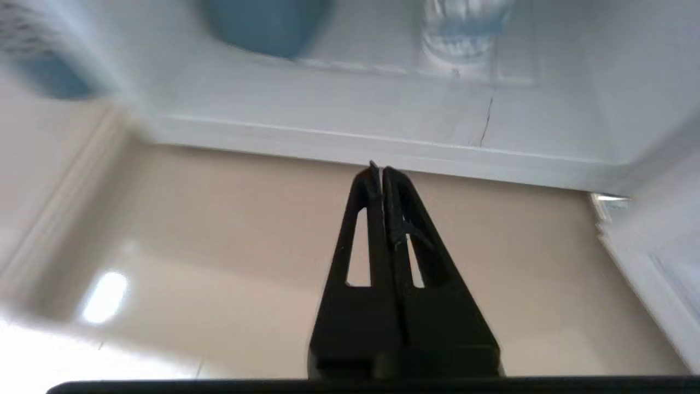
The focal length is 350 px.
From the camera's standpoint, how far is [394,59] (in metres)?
0.264

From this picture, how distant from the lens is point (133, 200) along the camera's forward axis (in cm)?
28.2

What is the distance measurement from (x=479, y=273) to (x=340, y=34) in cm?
20.6

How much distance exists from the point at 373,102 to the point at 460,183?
0.092 meters

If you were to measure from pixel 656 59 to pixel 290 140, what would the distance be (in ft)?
0.745

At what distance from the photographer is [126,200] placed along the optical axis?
0.283 meters

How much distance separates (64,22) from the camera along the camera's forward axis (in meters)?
0.184

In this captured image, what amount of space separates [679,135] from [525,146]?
75mm

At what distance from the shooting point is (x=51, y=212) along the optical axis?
9.87 inches

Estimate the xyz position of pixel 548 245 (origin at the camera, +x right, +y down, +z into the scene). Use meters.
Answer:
(0.139, 0.035, 0.249)

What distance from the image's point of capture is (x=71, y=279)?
25.3 centimetres

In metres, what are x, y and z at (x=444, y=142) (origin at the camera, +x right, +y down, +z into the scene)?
(0.062, -0.037, 0.237)

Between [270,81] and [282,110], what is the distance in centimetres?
2.8

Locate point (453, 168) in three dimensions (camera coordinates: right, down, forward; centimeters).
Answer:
(7.1, -2.0, 24.9)

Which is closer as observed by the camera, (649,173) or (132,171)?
(649,173)

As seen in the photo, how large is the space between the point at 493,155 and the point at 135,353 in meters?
0.271

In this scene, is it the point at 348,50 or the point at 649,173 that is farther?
the point at 348,50

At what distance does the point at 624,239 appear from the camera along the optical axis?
0.208 m

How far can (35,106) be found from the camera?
13.25 inches

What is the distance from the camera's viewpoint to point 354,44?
27.1 centimetres
